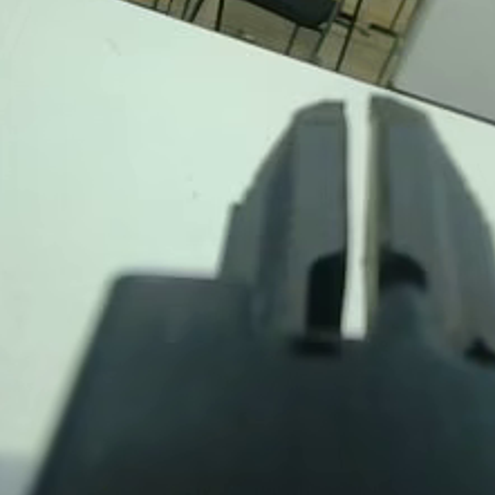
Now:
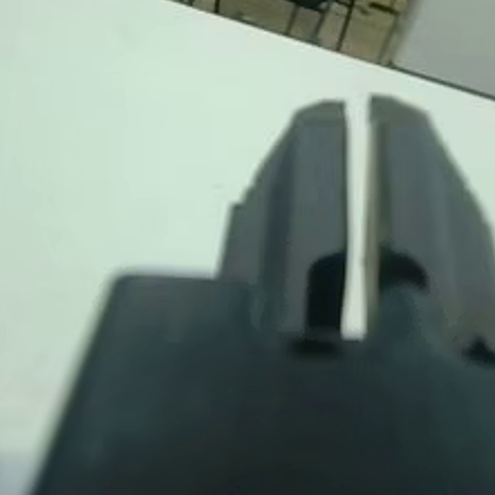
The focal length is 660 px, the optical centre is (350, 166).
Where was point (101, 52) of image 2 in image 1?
[97, 65]
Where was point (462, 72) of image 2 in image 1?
[460, 95]
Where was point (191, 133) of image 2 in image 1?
[183, 147]
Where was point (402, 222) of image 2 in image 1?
on the gripper
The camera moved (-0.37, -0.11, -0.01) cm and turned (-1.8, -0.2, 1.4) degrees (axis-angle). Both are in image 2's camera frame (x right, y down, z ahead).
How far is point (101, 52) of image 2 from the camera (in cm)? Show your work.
Same point in image 1: (97, 65)
Lens distortion: small
Without the rotation = (97, 65) rotated by (1.8, 0.2, -1.4) degrees = (96, 50)
Shift in x = 96 − 101 = -5 px, too small to triangulate
Depth ≈ 45.9 cm
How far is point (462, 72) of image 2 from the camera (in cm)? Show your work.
Same point in image 1: (460, 95)
Lens distortion: small
Without the rotation = (460, 95) rotated by (1.8, 0.2, -1.4) degrees = (461, 71)
Shift in x = 461 − 462 = -1 px, too small to triangulate
Depth ≈ 303.3 cm
